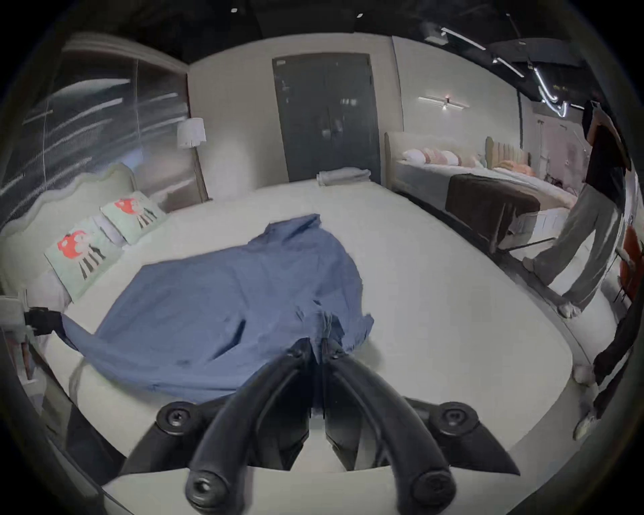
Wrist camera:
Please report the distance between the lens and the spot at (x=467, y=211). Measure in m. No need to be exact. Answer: 1.21
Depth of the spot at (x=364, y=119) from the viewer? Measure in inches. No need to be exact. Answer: 91
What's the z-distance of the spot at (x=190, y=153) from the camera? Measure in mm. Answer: 2071
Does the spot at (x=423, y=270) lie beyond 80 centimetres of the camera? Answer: No
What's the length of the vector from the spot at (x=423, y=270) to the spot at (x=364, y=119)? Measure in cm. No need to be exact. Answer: 292
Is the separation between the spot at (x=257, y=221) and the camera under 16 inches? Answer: No
